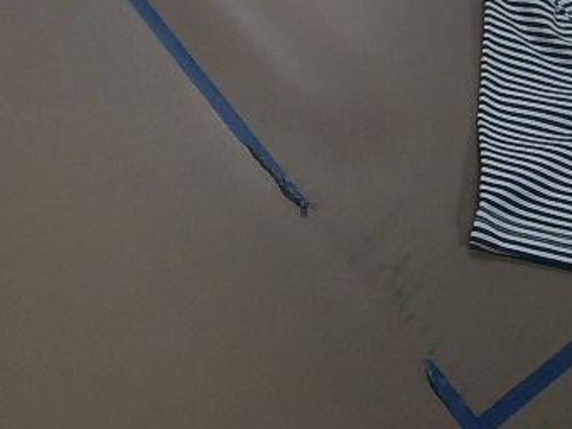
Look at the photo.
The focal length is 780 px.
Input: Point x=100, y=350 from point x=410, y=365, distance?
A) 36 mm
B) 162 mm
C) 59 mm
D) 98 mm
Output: B)
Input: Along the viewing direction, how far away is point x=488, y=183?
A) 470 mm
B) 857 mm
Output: A)
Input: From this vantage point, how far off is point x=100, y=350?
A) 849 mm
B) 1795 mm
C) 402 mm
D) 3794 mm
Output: C)
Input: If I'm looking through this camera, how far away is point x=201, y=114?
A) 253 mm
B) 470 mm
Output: B)
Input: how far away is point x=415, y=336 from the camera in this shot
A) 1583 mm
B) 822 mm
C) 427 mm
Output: C)
